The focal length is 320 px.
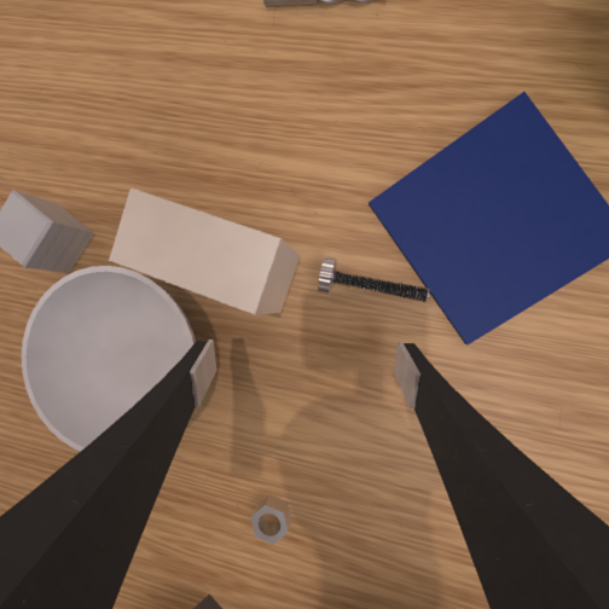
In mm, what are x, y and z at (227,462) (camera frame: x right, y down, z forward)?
(-45, 93, 190)

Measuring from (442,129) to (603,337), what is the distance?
0.133 m

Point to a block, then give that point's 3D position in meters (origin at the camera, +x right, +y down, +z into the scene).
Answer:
(204,254), at (-0.043, -0.021, 0.141)

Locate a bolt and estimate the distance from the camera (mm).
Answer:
(373,284), 165 mm

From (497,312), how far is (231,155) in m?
0.168

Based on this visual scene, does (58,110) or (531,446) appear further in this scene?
(58,110)

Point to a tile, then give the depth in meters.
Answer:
(499, 220), 0.163 meters

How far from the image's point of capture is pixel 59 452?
0.208 meters

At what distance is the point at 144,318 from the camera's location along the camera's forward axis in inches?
7.64

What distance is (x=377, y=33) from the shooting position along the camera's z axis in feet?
0.580

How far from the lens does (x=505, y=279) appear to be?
0.162m

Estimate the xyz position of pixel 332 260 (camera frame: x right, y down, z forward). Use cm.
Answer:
(1.5, -2.2, 16.5)

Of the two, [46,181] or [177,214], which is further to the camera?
[46,181]

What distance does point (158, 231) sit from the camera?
14.4cm

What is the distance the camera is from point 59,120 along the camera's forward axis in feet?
0.680

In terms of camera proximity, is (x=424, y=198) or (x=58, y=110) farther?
(x=58, y=110)

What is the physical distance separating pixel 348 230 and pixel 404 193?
0.034 meters

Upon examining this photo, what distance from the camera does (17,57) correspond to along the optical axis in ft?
0.695

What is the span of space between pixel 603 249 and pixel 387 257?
0.333ft

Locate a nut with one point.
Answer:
(267, 527)

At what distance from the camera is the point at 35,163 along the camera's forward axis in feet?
0.689

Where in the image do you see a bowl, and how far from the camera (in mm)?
(99,349), 199 mm
